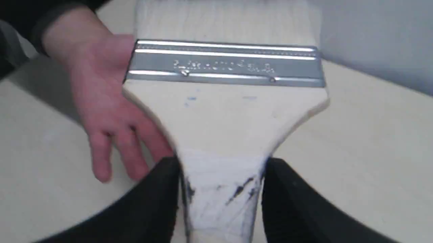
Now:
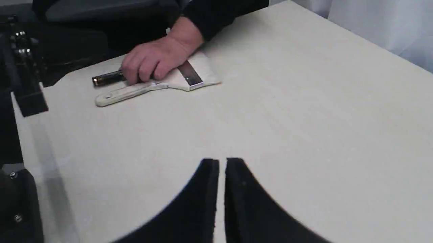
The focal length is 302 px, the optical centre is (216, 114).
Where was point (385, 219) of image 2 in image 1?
out of view
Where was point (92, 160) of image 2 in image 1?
out of view
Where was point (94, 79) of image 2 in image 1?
out of view
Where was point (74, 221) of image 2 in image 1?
out of view
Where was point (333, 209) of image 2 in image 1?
out of view
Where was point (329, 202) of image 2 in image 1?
out of view
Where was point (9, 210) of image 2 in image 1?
out of view
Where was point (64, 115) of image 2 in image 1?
out of view
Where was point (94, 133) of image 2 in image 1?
out of view
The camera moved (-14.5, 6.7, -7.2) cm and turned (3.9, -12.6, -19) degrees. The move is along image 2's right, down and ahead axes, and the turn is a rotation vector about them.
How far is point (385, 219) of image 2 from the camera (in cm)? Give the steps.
In image 1: out of view, so can't triangulate
Estimated depth ≈ 38.1 cm
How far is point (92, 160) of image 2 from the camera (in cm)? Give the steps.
In image 1: out of view, so can't triangulate
Estimated depth ≈ 46.3 cm
